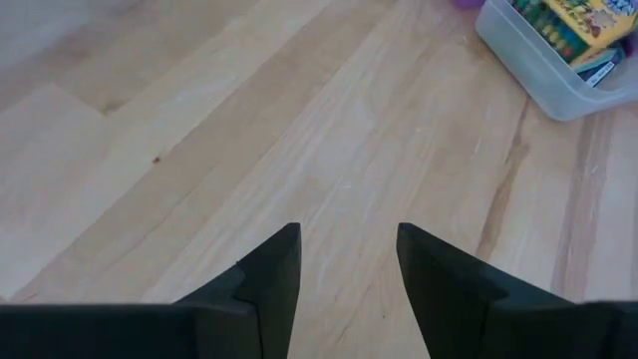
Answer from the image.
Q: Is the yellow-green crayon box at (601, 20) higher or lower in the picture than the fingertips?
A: The yellow-green crayon box at (601, 20) is higher in the picture.
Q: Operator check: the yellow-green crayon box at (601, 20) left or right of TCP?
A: Hmm, right.
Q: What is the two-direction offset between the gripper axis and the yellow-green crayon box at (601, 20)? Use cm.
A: Move the gripper 20.9 centimetres right and 8.9 centimetres up.
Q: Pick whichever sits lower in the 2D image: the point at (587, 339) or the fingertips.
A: The point at (587, 339) is lower in the 2D image.
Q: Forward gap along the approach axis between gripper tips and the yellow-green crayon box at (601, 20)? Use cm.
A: Approximately 18.4 centimetres.
